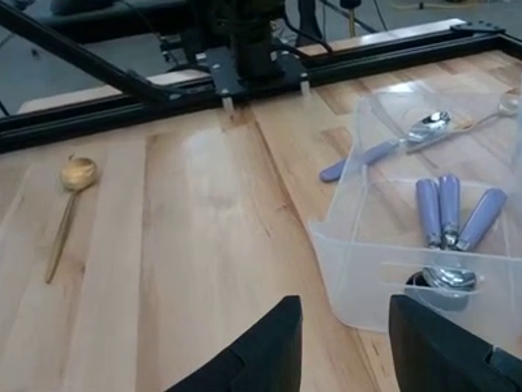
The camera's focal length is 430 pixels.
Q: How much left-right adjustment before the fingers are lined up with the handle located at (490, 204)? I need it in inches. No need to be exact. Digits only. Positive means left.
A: -5
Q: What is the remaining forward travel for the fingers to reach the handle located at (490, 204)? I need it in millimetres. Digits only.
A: 238
